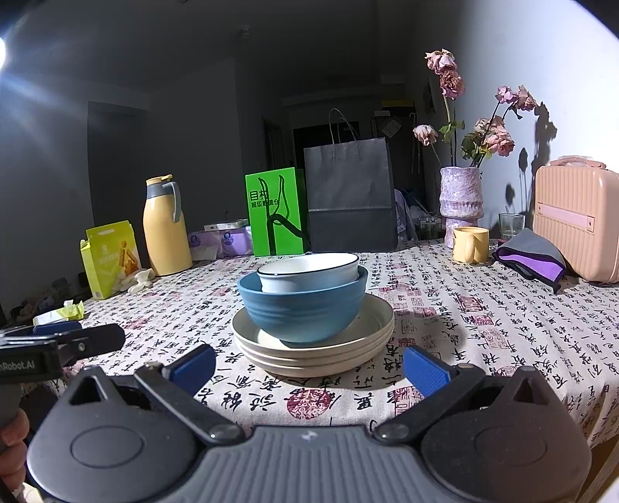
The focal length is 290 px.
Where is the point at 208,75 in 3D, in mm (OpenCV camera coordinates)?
(-1223, -2447, 2650)

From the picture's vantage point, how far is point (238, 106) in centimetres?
278.1

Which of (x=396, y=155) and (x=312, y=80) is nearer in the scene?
(x=396, y=155)

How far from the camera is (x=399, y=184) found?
3215 millimetres

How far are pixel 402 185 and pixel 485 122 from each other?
2.718 m

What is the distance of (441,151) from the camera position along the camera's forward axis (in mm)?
2152

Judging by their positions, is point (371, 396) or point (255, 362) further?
point (255, 362)

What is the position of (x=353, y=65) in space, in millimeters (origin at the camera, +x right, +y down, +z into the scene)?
(580, -2922, 3098)

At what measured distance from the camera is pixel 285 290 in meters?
0.290

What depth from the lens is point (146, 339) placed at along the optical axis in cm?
42.0

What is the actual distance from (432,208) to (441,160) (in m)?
0.730

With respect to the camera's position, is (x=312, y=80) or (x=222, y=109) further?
(x=312, y=80)

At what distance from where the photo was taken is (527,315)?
0.345 meters

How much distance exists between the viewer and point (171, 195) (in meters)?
0.815

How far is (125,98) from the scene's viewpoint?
2458mm

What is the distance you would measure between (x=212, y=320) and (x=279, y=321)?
23.9cm

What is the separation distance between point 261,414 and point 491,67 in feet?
5.007
